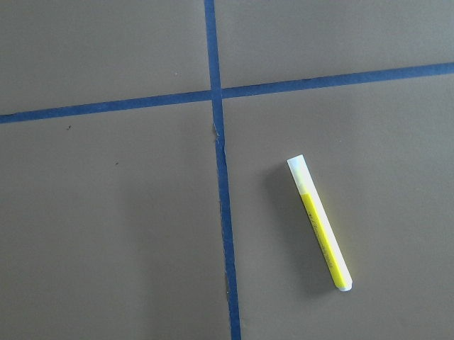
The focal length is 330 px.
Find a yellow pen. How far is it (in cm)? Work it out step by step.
Pixel: (296, 163)
Edges: (295, 157), (346, 290)
Size in pixels = sqrt((346 - 295)^2 + (290 - 157)^2) = 142 px
True size: about 13.4 cm
Depth = focal length * true size / size in pixels = 330 * 13.4 / 142 = 31.1 cm
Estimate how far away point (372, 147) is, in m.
0.312
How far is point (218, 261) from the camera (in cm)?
32.9
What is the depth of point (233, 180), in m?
0.327
